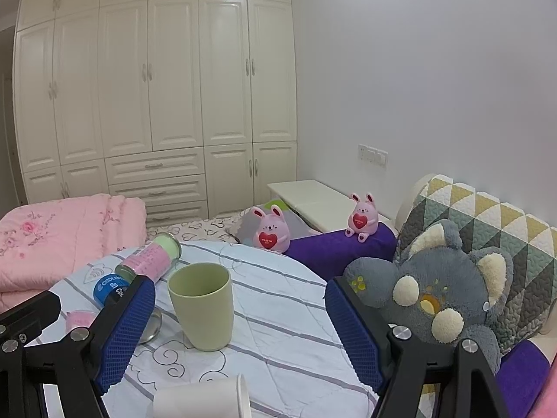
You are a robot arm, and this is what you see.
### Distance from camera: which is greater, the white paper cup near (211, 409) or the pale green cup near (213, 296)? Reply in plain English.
That would be the pale green cup.

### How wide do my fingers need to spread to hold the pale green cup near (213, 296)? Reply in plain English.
I'd estimate 70 mm.

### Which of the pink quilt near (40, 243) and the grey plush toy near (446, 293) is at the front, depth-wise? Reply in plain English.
The grey plush toy is nearer the lens.

